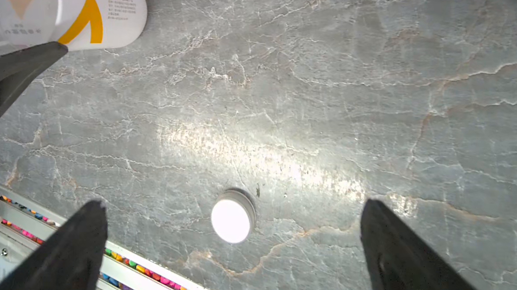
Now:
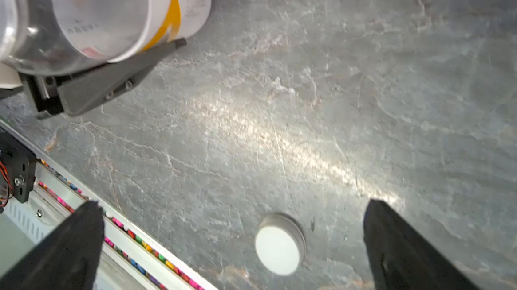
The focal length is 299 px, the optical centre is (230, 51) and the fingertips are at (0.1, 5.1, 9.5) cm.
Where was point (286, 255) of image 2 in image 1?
[239, 224]
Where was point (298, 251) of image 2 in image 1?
[248, 218]
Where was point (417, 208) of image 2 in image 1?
[335, 154]
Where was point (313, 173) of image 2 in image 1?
[252, 144]
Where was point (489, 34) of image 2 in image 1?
[360, 2]
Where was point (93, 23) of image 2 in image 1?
[33, 28]
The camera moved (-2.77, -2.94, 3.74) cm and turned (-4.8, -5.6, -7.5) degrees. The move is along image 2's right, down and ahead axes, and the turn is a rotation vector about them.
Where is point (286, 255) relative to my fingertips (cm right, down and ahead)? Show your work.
In image 1: (239, 224)
Lens distortion: small
Corrected for the turn = (239, 224) rotated by (4.8, 5.6, 7.5) degrees = (247, 194)
Parallax in y = 194 - 255 = -61 px
Pixels from centre = 194 - 51 = 143 px
Depth = (focal length · move down - pixels from centre · move ahead) / parallax = (299 · (-2.94) - 143 · 3.74) / (-61) = (-879.06 - 534.82) / (-61) = -1413.88 / (-61) = 23.2 cm
Right of the camera ≈ 4.4 cm
Down from the camera ≈ 14.9 cm
From the fingertips = (right, down, depth) - fingertips = (4.4, 14.9, 23.2) - (0.1, 5.1, 9.5) = (4.3, 9.8, 13.7) cm
Would closing now pinch that exact spot? no
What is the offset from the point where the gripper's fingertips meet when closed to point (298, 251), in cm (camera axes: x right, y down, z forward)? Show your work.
In image 1: (248, 218)
Lens distortion: small
Corrected for the turn = (248, 218) rotated by (4.8, 5.6, 7.5) degrees = (256, 190)
Parallax in y = 190 - 251 = -61 px
Pixels from centre = 190 - 51 = 139 px
Depth = (focal length · move down - pixels from centre · move ahead) / parallax = (299 · (-2.94) - 139 · 3.74) / (-61) = (-879.06 - 519.86) / (-61) = -1398.92 / (-61) = 22.9 cm
Right of the camera ≈ 5.2 cm
Down from the camera ≈ 14.3 cm
From the fingertips = (right, down, depth) - fingertips = (5.2, 14.3, 22.9) - (0.1, 5.1, 9.5) = (5.1, 9.2, 13.4) cm
Would closing now pinch that exact spot? no
